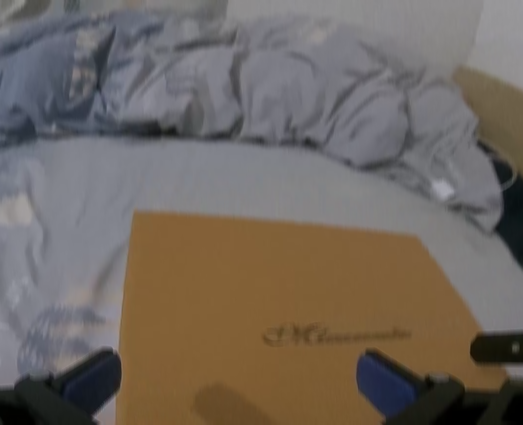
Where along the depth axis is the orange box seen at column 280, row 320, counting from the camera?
~0.231 m

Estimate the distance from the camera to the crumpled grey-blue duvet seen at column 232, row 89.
~0.853 m

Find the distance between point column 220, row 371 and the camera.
~0.187 m

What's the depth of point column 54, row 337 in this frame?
~0.289 m

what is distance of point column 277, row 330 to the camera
~0.223 m

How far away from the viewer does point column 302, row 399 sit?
~0.183 m

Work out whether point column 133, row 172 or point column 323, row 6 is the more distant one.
point column 323, row 6

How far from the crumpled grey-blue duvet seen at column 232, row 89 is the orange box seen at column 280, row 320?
~0.727 m

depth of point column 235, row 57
~0.904 m

